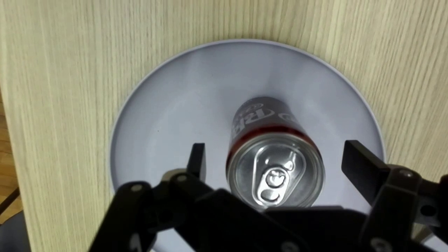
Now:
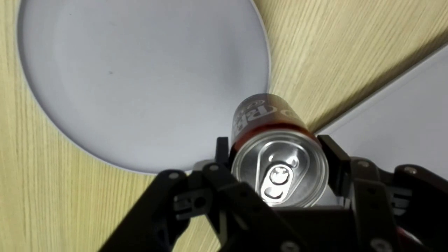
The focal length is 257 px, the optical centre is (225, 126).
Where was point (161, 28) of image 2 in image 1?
hidden
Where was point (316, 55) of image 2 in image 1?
[434, 128]
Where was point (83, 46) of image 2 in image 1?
[172, 159]
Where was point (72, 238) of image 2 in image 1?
out of view
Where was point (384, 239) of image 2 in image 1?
on the gripper
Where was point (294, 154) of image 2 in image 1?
moved
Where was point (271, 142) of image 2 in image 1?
moved
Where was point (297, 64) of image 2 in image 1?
[412, 142]
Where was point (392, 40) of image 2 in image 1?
out of view
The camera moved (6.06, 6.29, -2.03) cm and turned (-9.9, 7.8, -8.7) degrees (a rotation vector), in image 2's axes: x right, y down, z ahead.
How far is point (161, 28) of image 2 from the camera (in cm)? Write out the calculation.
In image 1: hidden, so can't triangulate
Depth ≈ 26.5 cm
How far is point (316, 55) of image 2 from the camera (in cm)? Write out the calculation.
In image 1: (434, 128)
Lens distortion: small
With the camera's turn undone = (434, 128) rotated by (9.9, -7.8, 8.7) degrees = (383, 112)
Disparity in x = 383 − 316 = 67 px
Pixels from centre = 383 − 225 = 158 px
Depth = (focal length × move right − pixels from centre × move ahead) ÷ disparity = (257 × 6.06 − 158 × (-2.03)) ÷ 67 = (1557.42 − (-320.74)) ÷ 67 = 1878.16 ÷ 67 = 28.0 cm
